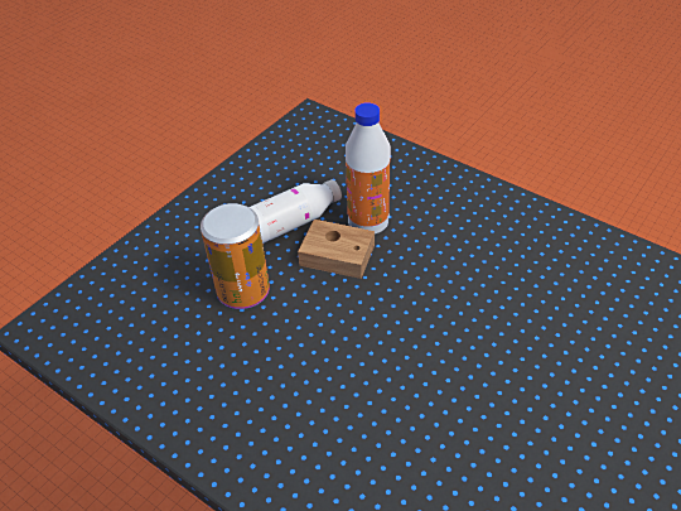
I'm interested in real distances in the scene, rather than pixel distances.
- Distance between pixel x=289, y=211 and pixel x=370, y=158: 13.8 cm
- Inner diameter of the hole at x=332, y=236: 2.0 cm
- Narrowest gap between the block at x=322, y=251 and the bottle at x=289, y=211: 0.9 cm
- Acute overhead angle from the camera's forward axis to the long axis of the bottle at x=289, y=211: 59 deg
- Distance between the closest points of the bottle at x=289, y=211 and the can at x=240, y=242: 3.7 cm
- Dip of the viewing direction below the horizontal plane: 46 deg
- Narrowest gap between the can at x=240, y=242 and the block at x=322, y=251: 4.8 cm
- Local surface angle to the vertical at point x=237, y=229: 89 deg
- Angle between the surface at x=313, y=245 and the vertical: 90 deg
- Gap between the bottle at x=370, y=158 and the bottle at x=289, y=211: 1.5 cm
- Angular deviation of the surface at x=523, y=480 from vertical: 90 deg
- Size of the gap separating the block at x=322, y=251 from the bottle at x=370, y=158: 1.6 cm
